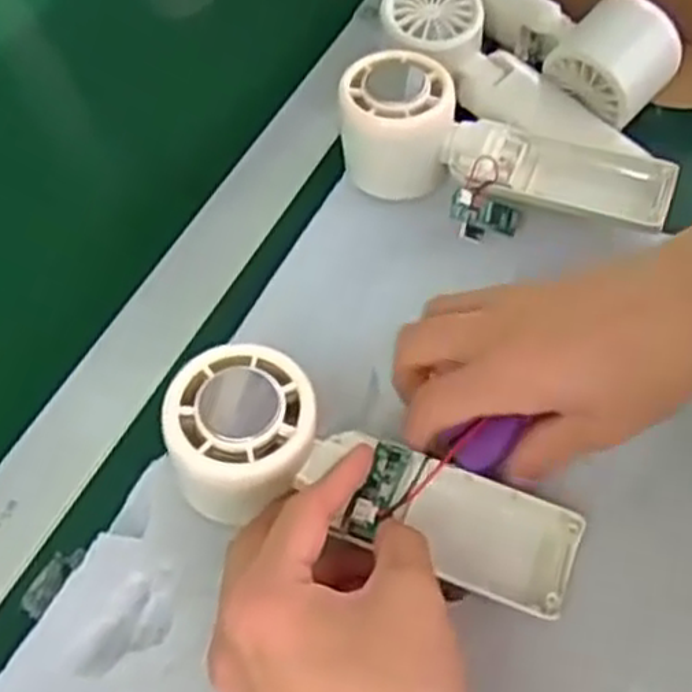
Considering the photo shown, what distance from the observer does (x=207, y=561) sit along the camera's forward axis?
38.8 cm

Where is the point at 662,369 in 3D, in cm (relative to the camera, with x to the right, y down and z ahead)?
(11.4, 0.8, 32.3)

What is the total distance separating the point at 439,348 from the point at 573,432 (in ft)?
0.201

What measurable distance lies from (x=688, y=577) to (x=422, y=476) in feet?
0.361

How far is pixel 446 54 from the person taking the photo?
0.470 meters

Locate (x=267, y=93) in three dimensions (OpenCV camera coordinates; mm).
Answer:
(-61, -203, 738)

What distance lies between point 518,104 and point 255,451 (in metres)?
0.227

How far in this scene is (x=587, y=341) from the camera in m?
0.321

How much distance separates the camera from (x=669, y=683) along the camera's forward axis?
33.8 centimetres

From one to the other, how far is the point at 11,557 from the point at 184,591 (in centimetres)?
8.0

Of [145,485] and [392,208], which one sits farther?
[392,208]

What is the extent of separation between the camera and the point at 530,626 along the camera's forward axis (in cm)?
35.4

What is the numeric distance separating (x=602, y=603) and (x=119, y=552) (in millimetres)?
193

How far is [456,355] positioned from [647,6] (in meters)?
0.228

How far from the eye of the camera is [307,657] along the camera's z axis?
0.290 meters

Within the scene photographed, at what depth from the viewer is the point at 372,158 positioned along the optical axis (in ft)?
1.443

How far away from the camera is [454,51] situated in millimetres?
469

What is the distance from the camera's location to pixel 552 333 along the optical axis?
0.325m

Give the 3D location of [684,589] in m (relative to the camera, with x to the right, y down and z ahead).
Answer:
(0.131, 0.093, 0.354)
